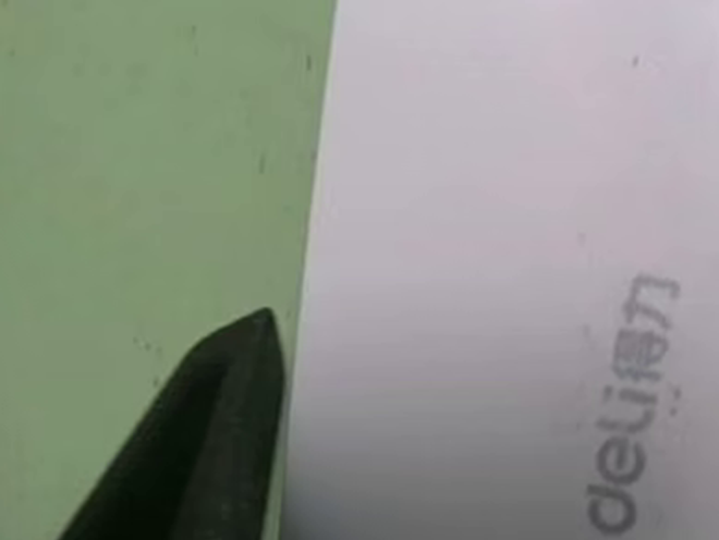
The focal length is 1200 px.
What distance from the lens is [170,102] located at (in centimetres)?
14.1

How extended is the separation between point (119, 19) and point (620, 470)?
79 millimetres

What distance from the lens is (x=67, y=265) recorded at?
147mm

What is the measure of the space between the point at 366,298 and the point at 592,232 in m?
0.020

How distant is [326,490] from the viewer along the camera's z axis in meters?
0.106

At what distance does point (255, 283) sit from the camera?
14.0 centimetres

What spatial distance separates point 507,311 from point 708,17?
28 mm

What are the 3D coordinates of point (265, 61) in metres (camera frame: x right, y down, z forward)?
(-0.010, -0.023, 0.137)

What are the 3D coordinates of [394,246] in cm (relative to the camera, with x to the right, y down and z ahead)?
(0.3, -0.2, 10.2)

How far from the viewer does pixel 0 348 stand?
0.493 feet

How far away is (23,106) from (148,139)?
0.016m

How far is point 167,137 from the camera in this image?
0.142 meters

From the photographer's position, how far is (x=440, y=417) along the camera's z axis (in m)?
0.101

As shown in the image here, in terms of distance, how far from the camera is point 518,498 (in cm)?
10.0

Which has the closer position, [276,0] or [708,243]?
[708,243]

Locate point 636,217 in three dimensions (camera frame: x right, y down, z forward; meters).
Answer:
(0.023, -0.004, 0.096)

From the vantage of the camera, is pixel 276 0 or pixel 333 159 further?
pixel 276 0

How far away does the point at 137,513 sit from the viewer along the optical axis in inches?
3.72

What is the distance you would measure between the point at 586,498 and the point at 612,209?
0.079 feet

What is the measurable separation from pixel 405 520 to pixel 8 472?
0.067 m
